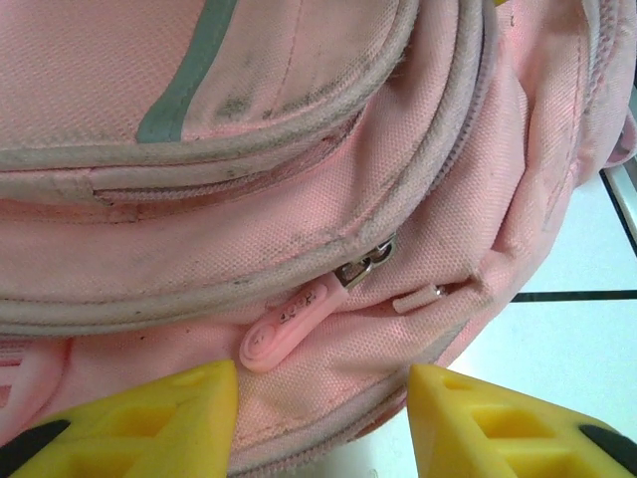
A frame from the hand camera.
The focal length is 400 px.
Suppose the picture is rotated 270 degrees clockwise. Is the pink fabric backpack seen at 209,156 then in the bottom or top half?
bottom
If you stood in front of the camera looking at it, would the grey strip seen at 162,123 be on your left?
no
